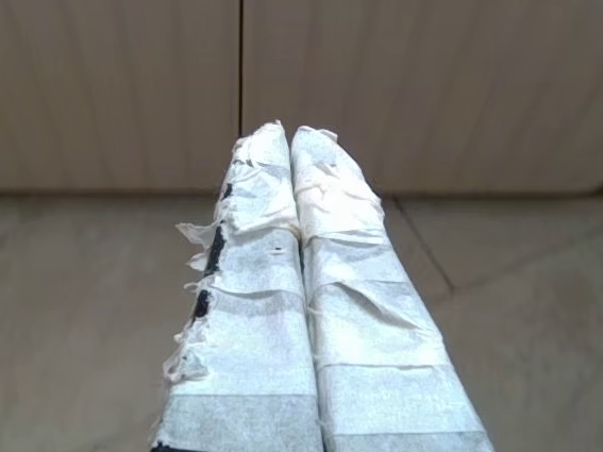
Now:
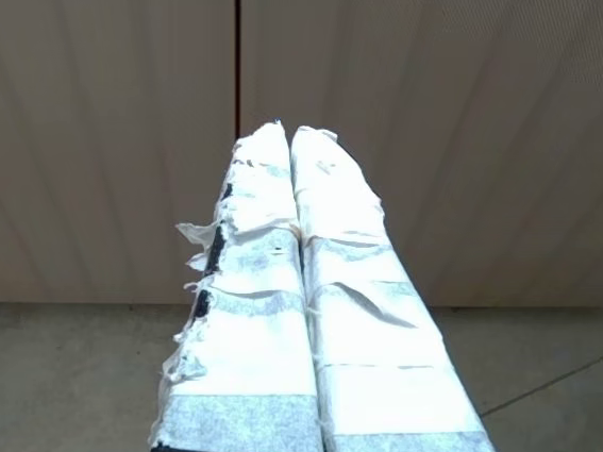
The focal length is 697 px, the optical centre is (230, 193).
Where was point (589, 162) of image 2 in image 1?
[542, 24]
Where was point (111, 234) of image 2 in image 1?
[127, 109]
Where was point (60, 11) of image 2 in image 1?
out of view
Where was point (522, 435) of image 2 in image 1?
[496, 304]
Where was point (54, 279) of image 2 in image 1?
[74, 163]
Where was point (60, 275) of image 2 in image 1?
[79, 159]
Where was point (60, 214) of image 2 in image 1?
[83, 86]
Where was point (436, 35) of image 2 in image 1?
out of view
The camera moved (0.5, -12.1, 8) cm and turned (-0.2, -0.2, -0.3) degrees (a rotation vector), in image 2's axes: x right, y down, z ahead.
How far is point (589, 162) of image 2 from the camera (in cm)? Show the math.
Match in image 1: (542, 24)
Lens distortion: small
Corrected for the turn = (542, 24) rotated by (0.2, 0.2, 0.3) degrees = (546, 23)
Disparity in y = 23 − 162 = -139 px
Pixels from centre = 23 − 193 = -170 px
Depth = (focal length × move down − pixels from centre × move ahead) / disparity = (697 × (-12.1) − (-170) × 8) / (-139) = (-8433.7 − (-1360)) / (-139) = -7073.7 / (-139) = 50.9 cm
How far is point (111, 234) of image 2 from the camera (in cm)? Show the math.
Match in image 1: (127, 109)
Lens distortion: small
Corrected for the turn = (127, 109) rotated by (0.2, 0.2, 0.3) degrees = (130, 106)
Disparity in y = 106 − 234 = -128 px
Pixels from centre = 106 − 193 = -87 px
Depth = (focal length × move down − pixels from centre × move ahead) / disparity = (697 × (-12.1) − (-87) × 8) / (-128) = (-8433.7 − (-696)) / (-128) = -7737.7 / (-128) = 60.5 cm
